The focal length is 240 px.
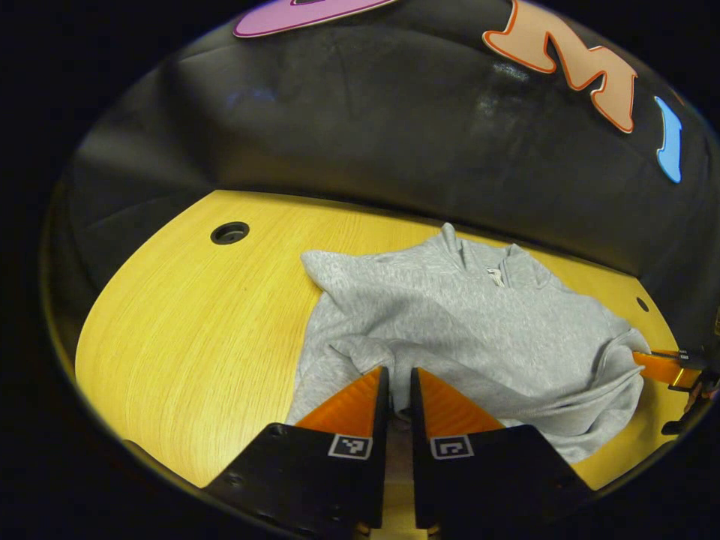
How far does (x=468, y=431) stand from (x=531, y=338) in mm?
187

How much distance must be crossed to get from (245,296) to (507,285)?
0.938 feet

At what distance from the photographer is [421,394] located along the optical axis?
0.108 meters

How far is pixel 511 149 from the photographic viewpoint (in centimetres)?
23.9

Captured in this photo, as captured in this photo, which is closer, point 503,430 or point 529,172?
point 503,430

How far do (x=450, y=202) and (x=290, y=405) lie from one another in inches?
13.15

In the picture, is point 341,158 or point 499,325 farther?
point 341,158

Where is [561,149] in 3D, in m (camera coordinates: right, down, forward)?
(0.282, -0.209, 0.213)

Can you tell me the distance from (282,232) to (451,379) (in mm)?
243

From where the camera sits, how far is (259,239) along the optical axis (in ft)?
0.844

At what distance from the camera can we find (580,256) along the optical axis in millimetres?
339

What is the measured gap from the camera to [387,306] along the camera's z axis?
0.655 ft

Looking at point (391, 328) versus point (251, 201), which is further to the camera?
point (251, 201)

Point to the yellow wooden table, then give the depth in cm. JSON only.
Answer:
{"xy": [202, 322], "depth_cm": 16.4}

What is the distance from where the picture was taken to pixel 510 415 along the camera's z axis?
0.115 meters

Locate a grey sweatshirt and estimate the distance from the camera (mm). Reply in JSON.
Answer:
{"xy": [472, 322], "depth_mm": 208}

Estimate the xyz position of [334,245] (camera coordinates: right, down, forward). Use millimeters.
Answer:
(-29, -31, 267)

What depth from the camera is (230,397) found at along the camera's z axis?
0.123 meters

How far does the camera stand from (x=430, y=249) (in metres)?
0.278
